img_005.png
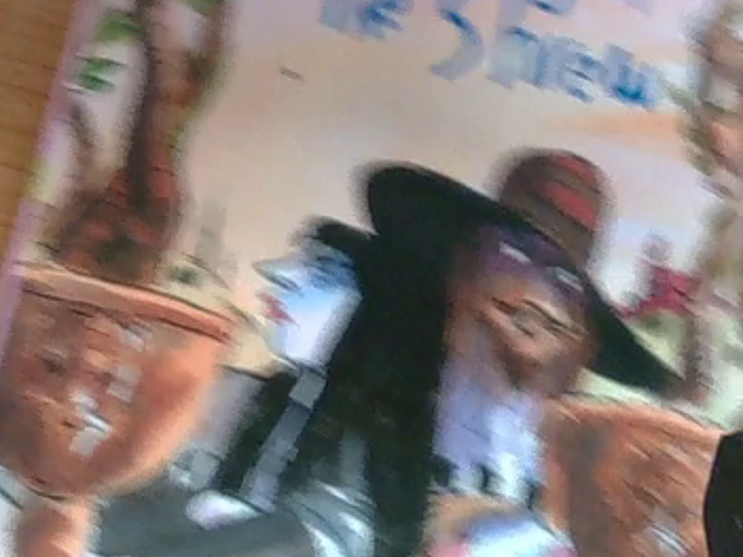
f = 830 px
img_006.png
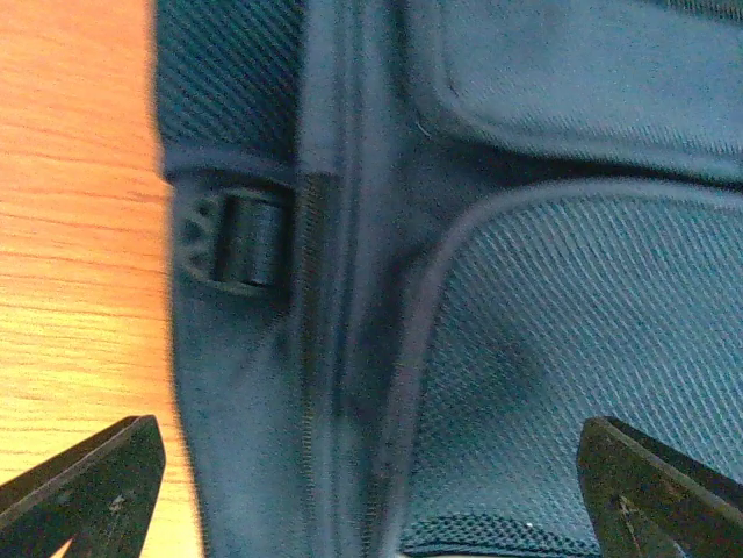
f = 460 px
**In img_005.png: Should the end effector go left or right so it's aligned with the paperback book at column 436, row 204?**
right

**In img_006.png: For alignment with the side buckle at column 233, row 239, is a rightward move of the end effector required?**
Nope

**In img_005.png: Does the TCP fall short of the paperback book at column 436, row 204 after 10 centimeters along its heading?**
Nope

